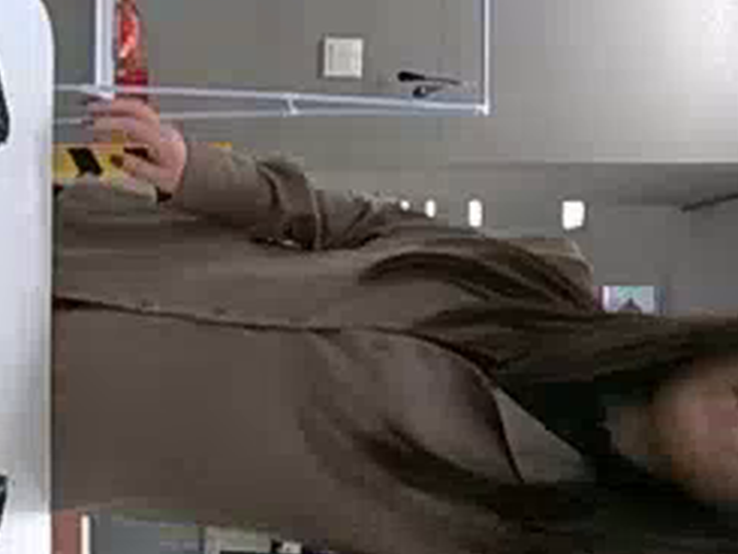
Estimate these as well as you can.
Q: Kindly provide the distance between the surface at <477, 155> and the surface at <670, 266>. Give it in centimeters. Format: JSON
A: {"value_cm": 146}
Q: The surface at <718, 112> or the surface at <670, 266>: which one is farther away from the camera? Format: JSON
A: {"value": "surface at <670, 266>"}
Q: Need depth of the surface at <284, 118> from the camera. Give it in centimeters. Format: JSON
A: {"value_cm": 211}
